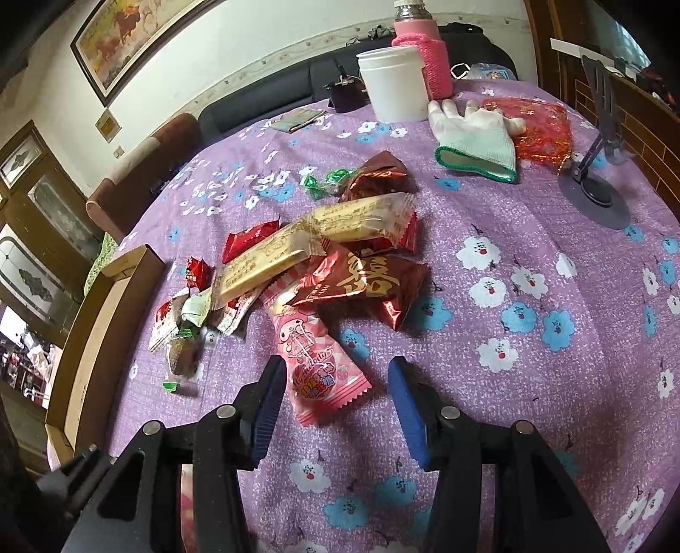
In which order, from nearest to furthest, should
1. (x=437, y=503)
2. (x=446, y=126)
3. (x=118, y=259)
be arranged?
(x=437, y=503) → (x=446, y=126) → (x=118, y=259)

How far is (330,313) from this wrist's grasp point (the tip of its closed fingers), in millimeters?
38

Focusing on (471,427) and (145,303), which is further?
(145,303)

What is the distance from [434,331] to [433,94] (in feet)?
1.096

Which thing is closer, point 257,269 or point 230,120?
point 257,269

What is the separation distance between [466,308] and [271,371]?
4.11 inches

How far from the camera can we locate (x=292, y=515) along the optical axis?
0.096 metres

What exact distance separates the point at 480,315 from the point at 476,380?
36 mm

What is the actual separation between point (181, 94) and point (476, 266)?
2.132 meters

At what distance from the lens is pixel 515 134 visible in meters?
0.172

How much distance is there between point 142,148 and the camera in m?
1.046

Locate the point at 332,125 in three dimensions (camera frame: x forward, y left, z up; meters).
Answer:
(0.335, 0.006, 0.253)

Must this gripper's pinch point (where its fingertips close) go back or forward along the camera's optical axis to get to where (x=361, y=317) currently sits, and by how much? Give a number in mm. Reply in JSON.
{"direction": "forward", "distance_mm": 20}

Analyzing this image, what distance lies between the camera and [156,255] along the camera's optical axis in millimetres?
268

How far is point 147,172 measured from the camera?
42.94 inches

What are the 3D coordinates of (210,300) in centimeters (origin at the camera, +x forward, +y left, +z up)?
(18.1, 9.5, -0.5)

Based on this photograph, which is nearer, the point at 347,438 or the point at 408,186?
the point at 347,438

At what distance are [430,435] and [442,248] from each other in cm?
12.0

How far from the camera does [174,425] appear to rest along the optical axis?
14.9 cm

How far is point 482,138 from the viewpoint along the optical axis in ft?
0.579

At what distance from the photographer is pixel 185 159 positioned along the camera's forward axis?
1.314 m

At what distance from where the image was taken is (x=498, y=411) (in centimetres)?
9.5

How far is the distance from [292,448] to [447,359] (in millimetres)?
92

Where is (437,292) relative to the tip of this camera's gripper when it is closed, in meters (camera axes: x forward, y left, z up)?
(0.012, -0.057, 0.038)

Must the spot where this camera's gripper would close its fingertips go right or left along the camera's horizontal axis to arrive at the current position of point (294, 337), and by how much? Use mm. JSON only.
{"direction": "left", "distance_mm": 23}

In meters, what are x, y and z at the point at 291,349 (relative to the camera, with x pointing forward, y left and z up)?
(0.134, 0.023, -0.029)

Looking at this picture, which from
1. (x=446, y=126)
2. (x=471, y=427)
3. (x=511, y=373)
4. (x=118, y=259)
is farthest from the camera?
(x=118, y=259)
